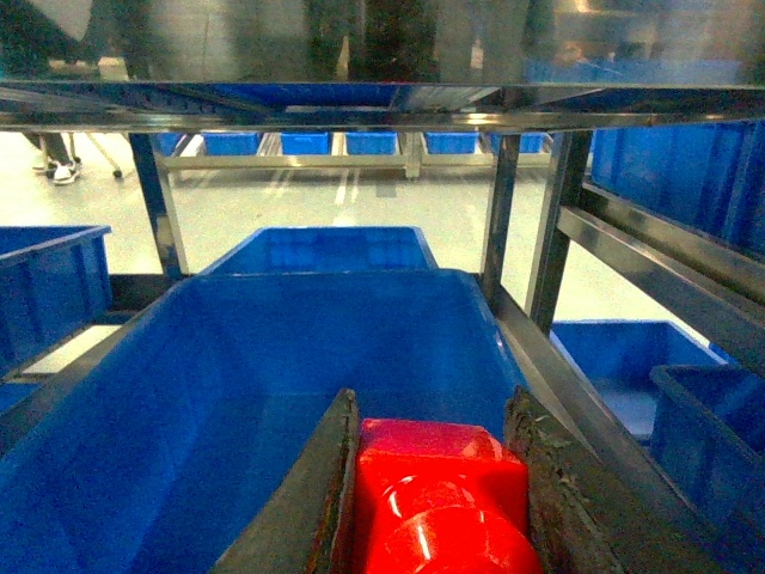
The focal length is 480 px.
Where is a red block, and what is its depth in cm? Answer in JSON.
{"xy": [440, 498], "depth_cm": 7.5}
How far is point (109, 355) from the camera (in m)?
0.396
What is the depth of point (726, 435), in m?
0.577
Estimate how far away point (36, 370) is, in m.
0.872
